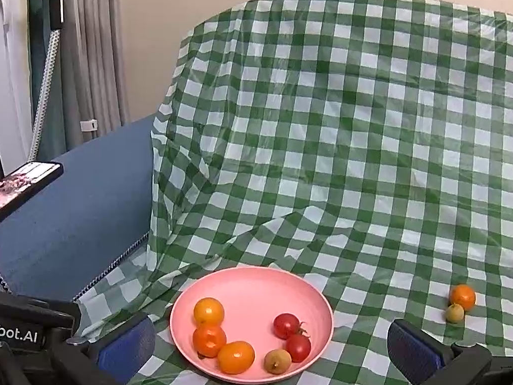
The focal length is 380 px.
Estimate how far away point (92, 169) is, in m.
0.51
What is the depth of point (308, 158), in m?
0.72
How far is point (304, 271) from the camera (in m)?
0.57
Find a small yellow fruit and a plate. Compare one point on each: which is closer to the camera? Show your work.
Small yellow fruit: pixel (455, 314), depth ≈ 45.7 cm
Plate: pixel (251, 296), depth ≈ 50.4 cm
Depths: 45.7 < 50.4
Answer: small yellow fruit
